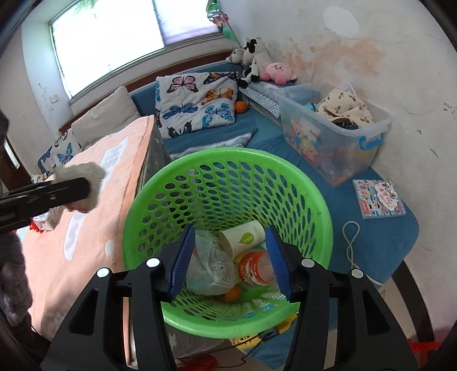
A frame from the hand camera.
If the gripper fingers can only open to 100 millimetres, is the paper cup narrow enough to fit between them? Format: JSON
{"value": true}
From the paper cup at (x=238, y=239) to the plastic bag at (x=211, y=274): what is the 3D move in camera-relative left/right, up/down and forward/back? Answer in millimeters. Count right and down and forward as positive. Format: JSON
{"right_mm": -49, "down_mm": 49, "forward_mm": -58}
